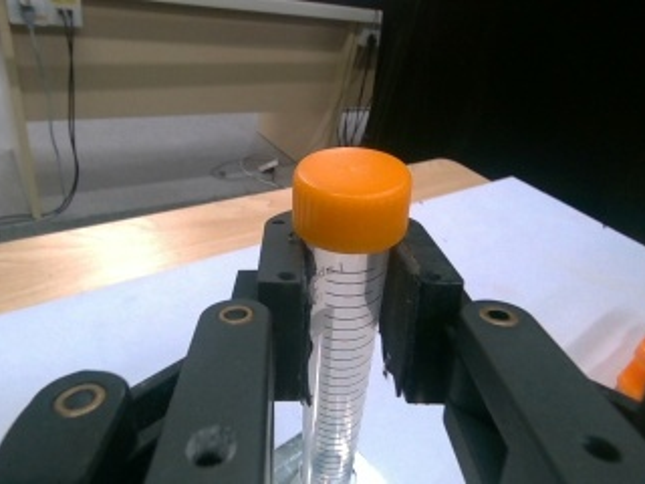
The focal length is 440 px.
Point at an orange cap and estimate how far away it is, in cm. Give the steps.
Location: (351, 186)
Opposite edges: (293, 200), (410, 200)
Span in the image = 410 − 293 = 117 px
Actual span ≈ 2.3 cm
Distance from the camera = focal length × actual span / span in the image = 440 × 2.3 / 117 = 8.6 cm
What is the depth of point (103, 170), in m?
1.754
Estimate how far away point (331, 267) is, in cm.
8.9
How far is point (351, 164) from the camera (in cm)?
9.3
